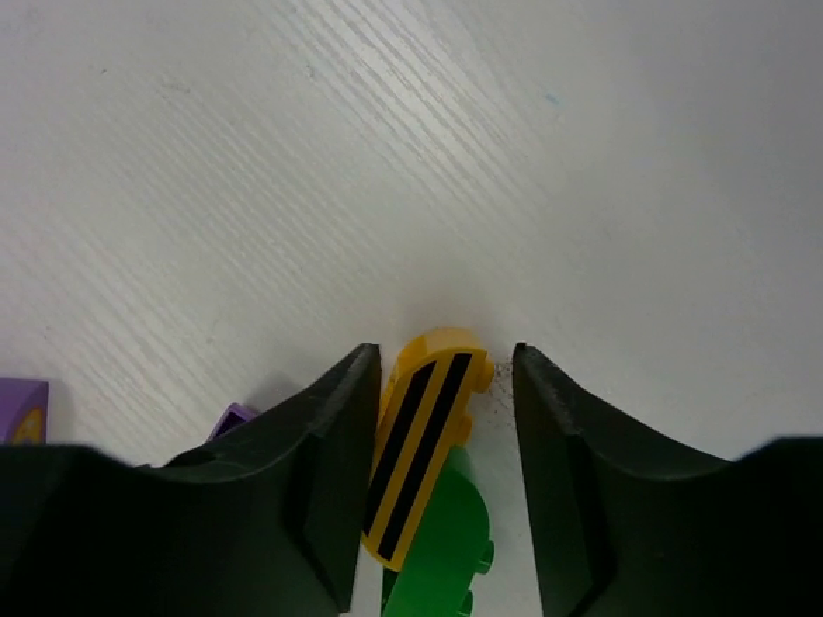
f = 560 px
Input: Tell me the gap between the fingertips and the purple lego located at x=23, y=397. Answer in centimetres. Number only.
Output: 12.1
